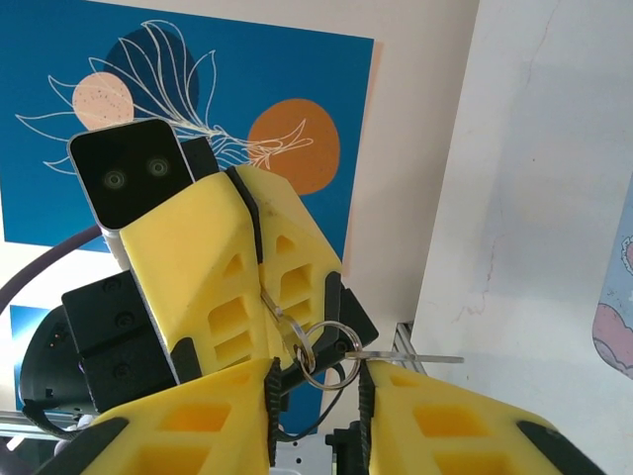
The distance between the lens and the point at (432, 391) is 7.3 centimetres.
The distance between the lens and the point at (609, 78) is 28.8 centimetres.
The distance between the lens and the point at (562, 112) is 33.7 centimetres.
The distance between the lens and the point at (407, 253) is 71.9 centimetres.
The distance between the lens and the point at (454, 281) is 52.3 centimetres.
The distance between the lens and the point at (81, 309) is 13.7 centimetres.
